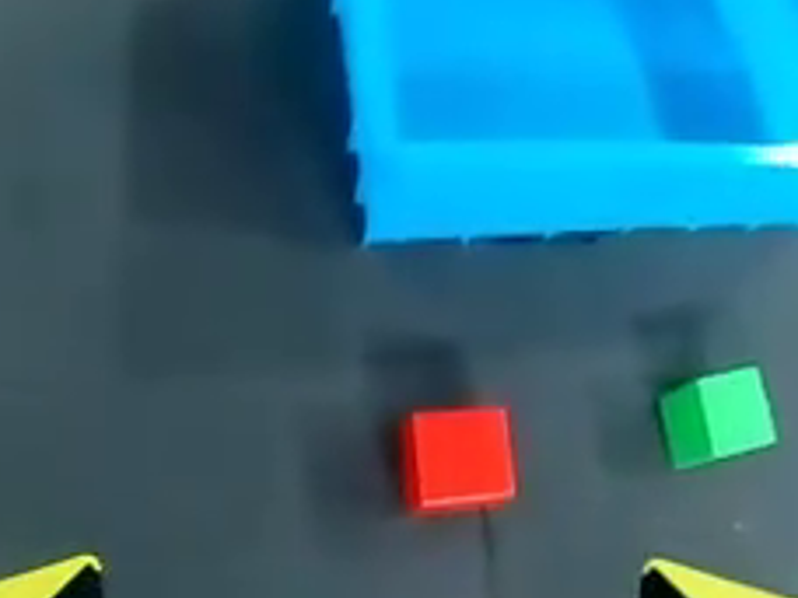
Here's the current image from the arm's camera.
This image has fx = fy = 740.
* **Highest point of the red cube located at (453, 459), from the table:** 1 inch
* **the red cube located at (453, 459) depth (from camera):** 9 inches
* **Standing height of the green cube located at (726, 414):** 1 inch
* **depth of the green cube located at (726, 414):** 9 inches
